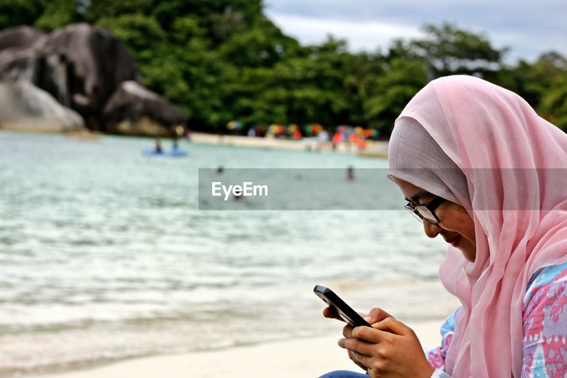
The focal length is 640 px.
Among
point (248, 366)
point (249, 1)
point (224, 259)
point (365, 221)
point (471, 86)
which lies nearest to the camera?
point (471, 86)

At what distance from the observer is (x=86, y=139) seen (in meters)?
26.5

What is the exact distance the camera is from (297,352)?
298cm

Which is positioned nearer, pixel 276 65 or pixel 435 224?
pixel 435 224

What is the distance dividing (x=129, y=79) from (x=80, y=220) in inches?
952

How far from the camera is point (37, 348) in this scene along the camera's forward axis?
3113 mm

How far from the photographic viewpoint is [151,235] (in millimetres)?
7309

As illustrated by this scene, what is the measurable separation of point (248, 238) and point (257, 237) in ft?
0.60

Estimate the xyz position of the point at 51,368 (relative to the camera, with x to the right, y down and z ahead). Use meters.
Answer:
(-1.02, 0.79, 2.81)

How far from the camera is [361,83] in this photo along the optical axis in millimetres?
38156

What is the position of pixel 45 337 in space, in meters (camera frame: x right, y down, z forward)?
(-1.25, 0.78, 3.36)

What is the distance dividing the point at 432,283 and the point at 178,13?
4100cm

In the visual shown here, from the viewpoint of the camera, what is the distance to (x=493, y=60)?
38281 mm

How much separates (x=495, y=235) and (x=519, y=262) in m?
0.06

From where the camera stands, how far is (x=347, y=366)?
2812 millimetres

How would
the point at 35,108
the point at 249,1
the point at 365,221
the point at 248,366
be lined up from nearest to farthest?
the point at 248,366 < the point at 365,221 < the point at 35,108 < the point at 249,1

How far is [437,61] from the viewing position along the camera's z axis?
4059 cm

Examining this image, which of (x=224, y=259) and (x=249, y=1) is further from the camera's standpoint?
(x=249, y=1)

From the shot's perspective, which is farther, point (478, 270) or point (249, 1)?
point (249, 1)

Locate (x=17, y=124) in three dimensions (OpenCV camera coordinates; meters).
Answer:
(-11.11, -2.68, 26.72)

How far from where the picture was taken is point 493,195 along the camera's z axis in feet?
3.61

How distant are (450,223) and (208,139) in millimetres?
34618

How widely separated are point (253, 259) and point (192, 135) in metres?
29.8
